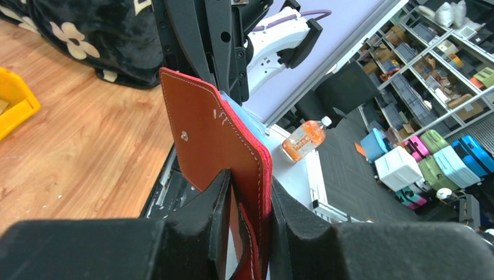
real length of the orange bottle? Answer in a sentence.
It's 20.4 cm long.
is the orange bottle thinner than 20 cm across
yes
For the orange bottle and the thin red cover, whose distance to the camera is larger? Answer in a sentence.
That's the orange bottle.
